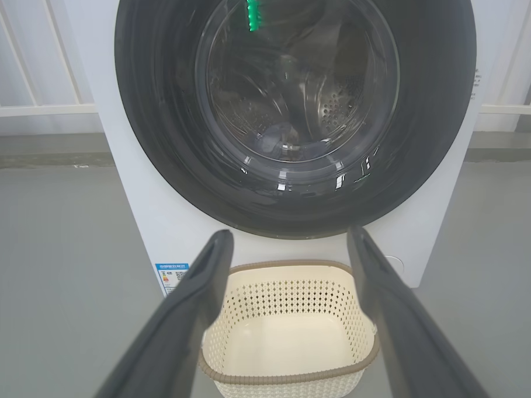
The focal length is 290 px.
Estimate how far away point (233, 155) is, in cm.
48.1
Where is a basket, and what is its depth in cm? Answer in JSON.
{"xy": [289, 351], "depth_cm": 55.5}
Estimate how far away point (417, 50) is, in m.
0.372
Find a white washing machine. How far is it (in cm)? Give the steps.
Location: (289, 95)
Edge pixels: (107, 137), (469, 137)
Span in pixels = 469 - 107 = 362 px
Physical span ~ 58.2 cm
Depth = focal length * physical span / span in pixels = 290 * 58.2 / 362 = 46.6 cm
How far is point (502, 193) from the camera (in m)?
1.050
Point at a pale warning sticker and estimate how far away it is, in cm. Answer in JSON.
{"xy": [172, 271], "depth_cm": 58.3}
